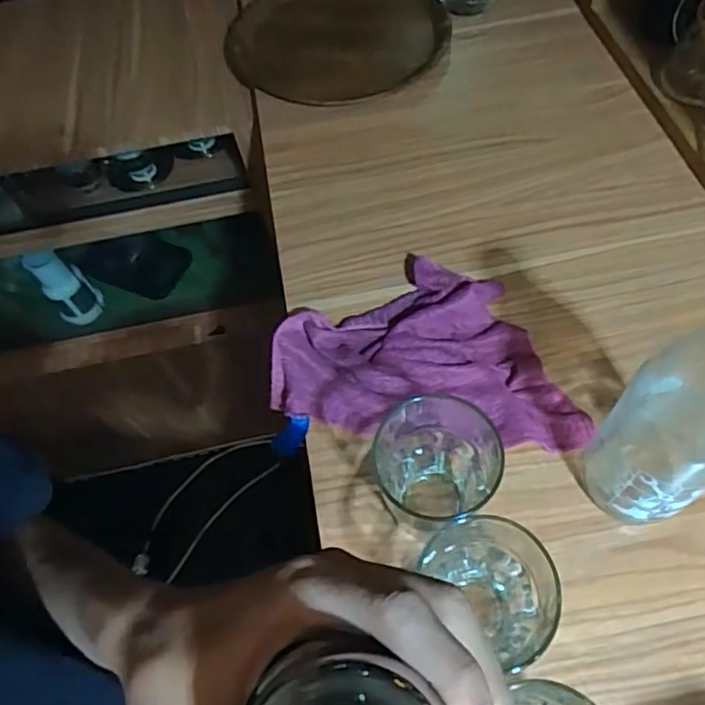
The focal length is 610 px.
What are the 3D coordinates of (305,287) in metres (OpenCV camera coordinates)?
(-0.048, -0.070, 0.644)

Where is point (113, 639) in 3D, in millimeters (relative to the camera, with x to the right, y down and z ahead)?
(-94, 113, 250)

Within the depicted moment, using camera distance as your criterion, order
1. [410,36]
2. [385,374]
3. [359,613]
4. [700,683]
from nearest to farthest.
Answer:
[359,613]
[700,683]
[385,374]
[410,36]

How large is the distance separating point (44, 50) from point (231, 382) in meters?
0.68

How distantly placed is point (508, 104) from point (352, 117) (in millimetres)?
200

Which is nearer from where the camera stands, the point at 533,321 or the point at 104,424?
the point at 533,321

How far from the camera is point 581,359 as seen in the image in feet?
1.88

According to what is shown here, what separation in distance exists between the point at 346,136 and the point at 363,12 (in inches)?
9.17

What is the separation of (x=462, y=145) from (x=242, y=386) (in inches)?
30.92

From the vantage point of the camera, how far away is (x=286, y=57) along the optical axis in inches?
31.43

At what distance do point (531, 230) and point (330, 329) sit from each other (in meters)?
0.25

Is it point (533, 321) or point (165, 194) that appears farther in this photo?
point (165, 194)

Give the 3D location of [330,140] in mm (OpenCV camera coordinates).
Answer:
(-25, -264, 748)

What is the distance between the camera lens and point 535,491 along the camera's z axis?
0.52 meters

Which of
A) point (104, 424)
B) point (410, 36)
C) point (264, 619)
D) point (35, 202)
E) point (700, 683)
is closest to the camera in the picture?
point (264, 619)

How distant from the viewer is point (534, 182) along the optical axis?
27.14 inches

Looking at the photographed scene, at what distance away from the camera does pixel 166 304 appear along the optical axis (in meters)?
1.25

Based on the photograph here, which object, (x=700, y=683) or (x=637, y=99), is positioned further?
(x=637, y=99)

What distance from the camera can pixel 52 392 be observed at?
124.7 centimetres

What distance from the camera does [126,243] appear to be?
49.51 inches

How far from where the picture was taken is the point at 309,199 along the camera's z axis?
711 mm

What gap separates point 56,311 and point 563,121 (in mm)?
959

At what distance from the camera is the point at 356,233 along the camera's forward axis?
2.199ft
